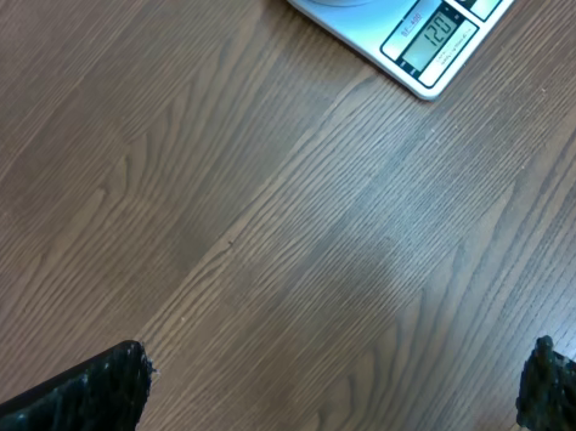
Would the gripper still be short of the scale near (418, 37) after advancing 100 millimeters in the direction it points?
Yes.

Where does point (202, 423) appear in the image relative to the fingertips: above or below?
Below.

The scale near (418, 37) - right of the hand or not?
Yes.

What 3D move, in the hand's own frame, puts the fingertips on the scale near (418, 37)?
Right 68 millimeters, up 65 millimeters, forward 292 millimeters.

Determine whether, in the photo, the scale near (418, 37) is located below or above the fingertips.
Above.

